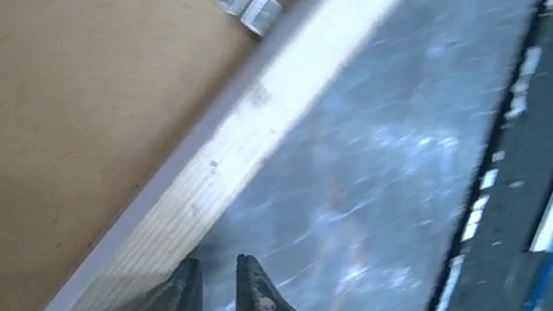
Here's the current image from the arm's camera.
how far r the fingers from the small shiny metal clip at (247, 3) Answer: About 6.7 centimeters
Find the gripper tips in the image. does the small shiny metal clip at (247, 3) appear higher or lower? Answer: Higher
